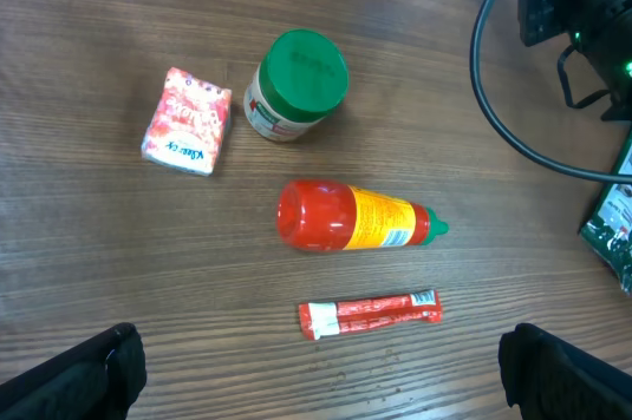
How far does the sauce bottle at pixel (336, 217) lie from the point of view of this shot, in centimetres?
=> Approx. 30.7 centimetres
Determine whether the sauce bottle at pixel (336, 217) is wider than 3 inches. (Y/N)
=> N
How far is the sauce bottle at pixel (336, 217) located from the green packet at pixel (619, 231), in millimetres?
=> Approx. 455 millimetres
